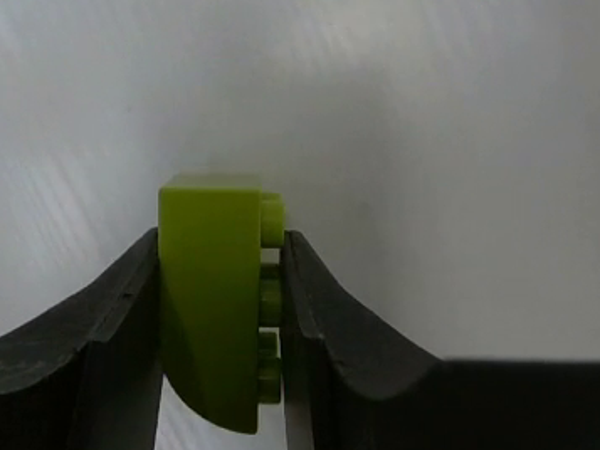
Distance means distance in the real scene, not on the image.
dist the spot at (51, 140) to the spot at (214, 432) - 8.7 cm
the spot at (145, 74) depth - 15.9 cm
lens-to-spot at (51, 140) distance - 16.3 cm
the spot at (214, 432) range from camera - 17.7 cm
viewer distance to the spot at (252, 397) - 13.1 cm
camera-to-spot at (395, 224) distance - 16.6 cm
